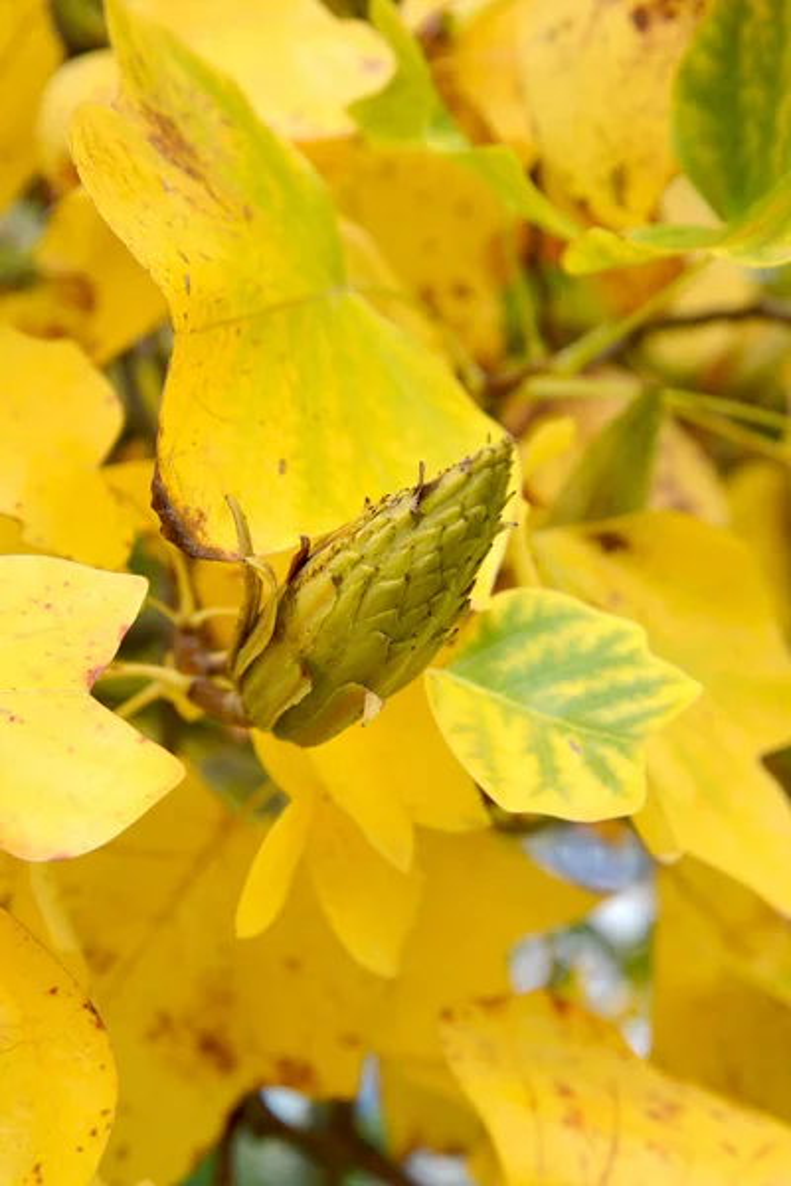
Input: From where this photo was taken, how far away is the leaf stem at pixel (619, 327) in centimeters? Roughly is fine. Write numbers in words.
Output: Forty-seven centimetres
Input: Looking at the green leaf at pixel (556, 706), how wide is it in centimeters? Roughly is fine. Write numbers in words.
Output: Three centimetres
Input: Can u tell how long the green seed cone at pixel (370, 601) is
In centimeters, please. Roughly is fine. Write numbers in words.
Output: Six centimetres
Input: how far away is the autumn leaf at pixel (273, 971) from the leaf stem at pixel (619, 327)
In centimeters, please. Roughly is fine. Write numbers in words.
Output: Fifteen centimetres
Input: Give me the range from the camera to the green seed cone at pixel (370, 601). In centimeters, please. Roughly is fine. Write numbers in words.
Output: Thirty-five centimetres
Input: Would you say the green seed cone at pixel (370, 601) is wider than 6 centimetres? Yes or no?
Output: No
